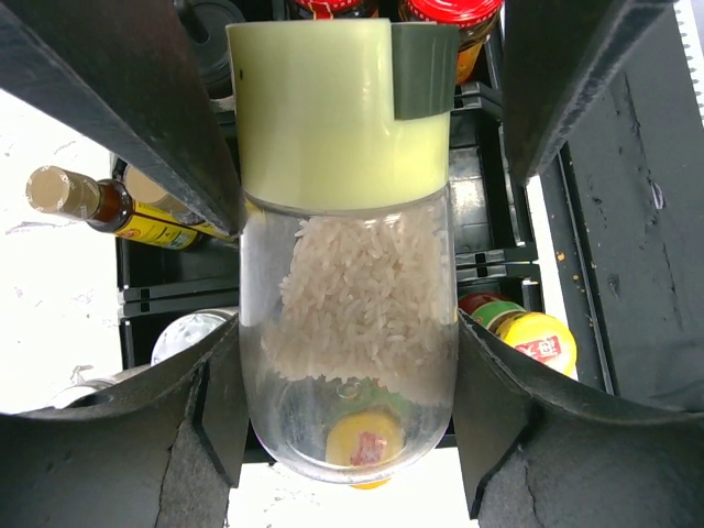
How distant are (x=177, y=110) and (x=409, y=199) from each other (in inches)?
1.79

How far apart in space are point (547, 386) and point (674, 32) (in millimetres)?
442

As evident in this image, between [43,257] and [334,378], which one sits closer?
[334,378]

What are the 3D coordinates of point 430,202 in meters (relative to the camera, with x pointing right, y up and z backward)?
(0.015, 0.013, -0.091)

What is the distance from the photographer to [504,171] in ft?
1.10

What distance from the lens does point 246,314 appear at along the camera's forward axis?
107 millimetres

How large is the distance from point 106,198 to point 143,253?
10.7 cm

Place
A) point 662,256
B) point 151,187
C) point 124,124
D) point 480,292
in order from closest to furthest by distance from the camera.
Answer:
point 124,124, point 151,187, point 480,292, point 662,256

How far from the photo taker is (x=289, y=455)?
0.11 metres

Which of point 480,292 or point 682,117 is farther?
point 682,117

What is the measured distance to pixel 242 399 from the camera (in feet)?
0.39

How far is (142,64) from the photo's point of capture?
63 mm

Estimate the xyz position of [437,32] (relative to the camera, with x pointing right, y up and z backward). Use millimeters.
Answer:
(14, 42, -77)

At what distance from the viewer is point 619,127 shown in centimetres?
37.2

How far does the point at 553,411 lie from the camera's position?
0.212ft

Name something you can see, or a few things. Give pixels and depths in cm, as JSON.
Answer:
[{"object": "slim dark bottle", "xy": [110, 207], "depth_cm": 27.7}]

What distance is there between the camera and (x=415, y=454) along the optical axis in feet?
0.38

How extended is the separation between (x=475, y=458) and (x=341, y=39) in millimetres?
99
